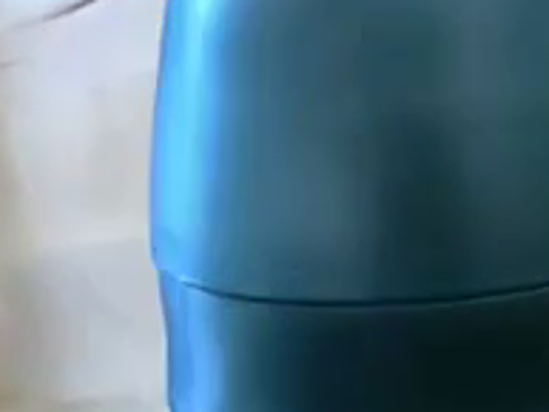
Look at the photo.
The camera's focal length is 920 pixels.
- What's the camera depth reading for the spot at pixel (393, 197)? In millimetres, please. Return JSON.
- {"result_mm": 67}
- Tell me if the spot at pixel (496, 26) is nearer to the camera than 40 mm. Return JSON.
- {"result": false}
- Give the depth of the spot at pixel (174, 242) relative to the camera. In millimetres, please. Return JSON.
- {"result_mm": 77}
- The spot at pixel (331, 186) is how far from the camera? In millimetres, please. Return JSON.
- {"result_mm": 68}
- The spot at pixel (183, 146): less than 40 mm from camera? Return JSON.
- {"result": false}
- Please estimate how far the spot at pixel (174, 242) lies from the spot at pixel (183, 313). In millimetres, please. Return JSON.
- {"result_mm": 6}
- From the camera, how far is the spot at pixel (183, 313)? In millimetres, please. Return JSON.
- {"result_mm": 77}
